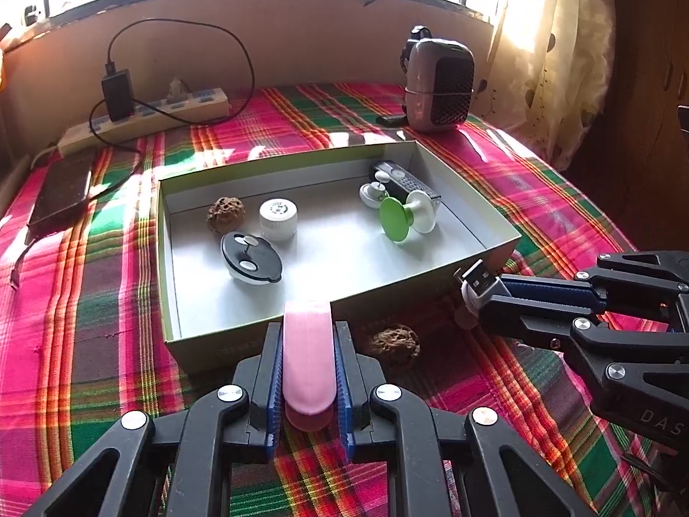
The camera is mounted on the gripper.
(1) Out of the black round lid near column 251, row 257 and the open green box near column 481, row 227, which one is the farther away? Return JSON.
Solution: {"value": "open green box"}
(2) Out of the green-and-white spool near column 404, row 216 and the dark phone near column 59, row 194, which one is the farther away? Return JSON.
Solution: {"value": "dark phone"}
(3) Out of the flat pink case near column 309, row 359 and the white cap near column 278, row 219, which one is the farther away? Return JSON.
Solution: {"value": "white cap"}
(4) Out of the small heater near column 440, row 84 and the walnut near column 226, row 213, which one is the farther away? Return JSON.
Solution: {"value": "small heater"}
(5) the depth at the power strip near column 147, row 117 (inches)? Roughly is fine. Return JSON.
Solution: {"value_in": 14}
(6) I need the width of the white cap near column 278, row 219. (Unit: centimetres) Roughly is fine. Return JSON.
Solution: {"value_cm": 3}
